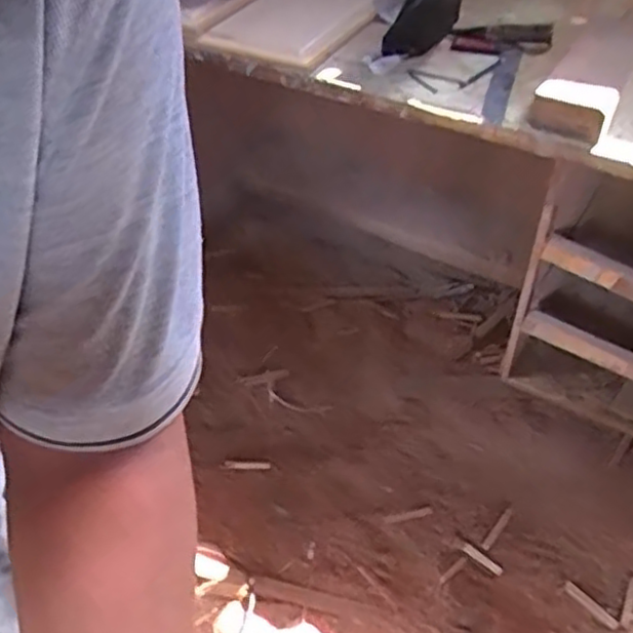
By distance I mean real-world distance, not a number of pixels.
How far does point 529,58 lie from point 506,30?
0.076 m

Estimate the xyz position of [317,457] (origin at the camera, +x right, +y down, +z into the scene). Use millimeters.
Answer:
(2, 317, 1634)

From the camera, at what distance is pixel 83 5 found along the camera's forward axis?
0.213 meters

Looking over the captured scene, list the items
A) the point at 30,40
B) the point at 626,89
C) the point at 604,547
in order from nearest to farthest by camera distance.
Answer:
the point at 30,40 < the point at 626,89 < the point at 604,547

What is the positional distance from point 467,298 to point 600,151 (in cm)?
91.7

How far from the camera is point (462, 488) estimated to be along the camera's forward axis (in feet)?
5.139

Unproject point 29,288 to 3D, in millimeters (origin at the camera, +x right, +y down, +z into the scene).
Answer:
(-107, -10, 266)

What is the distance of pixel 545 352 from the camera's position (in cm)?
155.3

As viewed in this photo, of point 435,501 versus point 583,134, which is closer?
point 583,134

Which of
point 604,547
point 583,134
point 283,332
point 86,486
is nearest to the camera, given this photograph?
point 86,486

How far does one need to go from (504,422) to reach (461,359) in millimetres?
193

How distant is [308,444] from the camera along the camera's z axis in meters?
1.670

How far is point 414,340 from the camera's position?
1914 millimetres

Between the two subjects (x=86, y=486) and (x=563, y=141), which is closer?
(x=86, y=486)

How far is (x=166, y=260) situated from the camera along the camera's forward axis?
0.315 metres

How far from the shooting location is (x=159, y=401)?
0.349 metres

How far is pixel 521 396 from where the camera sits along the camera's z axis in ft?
5.657

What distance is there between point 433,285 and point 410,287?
97 millimetres

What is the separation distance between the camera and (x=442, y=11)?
1336 mm

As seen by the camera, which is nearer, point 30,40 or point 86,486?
point 30,40

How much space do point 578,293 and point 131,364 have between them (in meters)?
1.649

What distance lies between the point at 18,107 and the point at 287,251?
196.7cm

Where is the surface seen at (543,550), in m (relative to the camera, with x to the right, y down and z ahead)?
(0.453, 0.468, 1.469)
